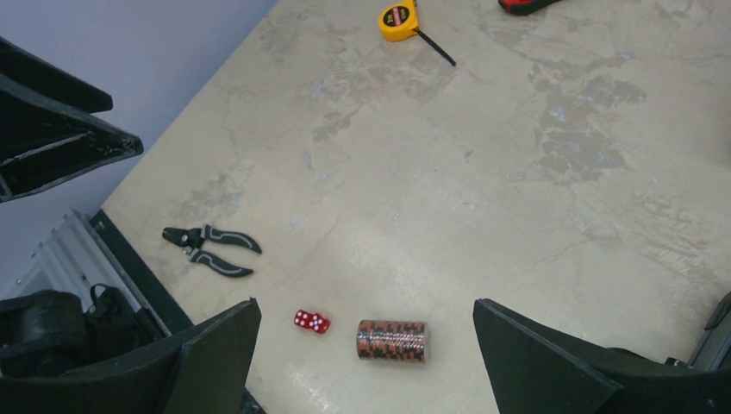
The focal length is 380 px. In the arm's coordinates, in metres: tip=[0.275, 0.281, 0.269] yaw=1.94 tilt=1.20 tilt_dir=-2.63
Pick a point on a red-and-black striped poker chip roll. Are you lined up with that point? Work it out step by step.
Red-and-black striped poker chip roll: at (389, 340)
Spot straight below the gripper: (454, 353)
Offset right in the image ≈ -0.055 m
Offset up in the image ≈ 0.012 m
Image right, in the arm's axes = (cos(yaw), sin(yaw)) = (cos(1.94), sin(1.94)) = (-0.361, 0.933)
Image up, in the arm's axes = (-sin(yaw), cos(yaw)) = (-0.933, -0.361)
Move = offset right × image right + offset up × image up = -0.055 × (-0.361, 0.933) + 0.012 × (-0.933, -0.361) = (0.009, -0.056) m
Target = tip + move = (0.275, 0.281) + (0.009, -0.056) = (0.284, 0.225) m
Length of the move = √(0.009² + (-0.056)²) = 0.057 m
Lined up (within 0.02 m)? 0.057 ≥ 0.02, so no
